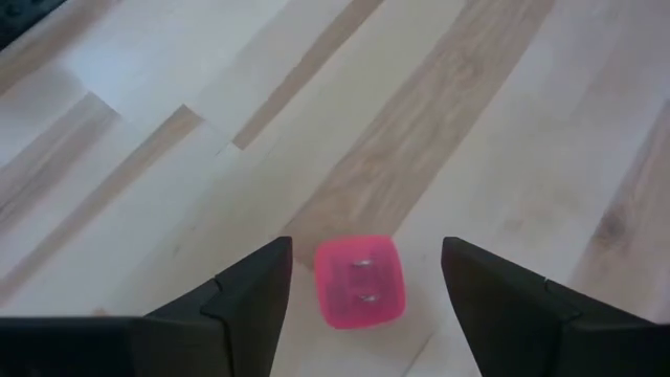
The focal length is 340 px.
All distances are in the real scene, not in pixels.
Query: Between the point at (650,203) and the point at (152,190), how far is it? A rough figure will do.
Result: The segment joining the point at (152,190) and the point at (650,203) has a length of 272 millimeters.
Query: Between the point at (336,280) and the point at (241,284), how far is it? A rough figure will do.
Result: The segment joining the point at (241,284) and the point at (336,280) has a length of 63 millimeters.
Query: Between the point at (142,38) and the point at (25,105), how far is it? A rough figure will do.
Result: The segment joining the point at (25,105) and the point at (142,38) has a length of 70 millimeters.
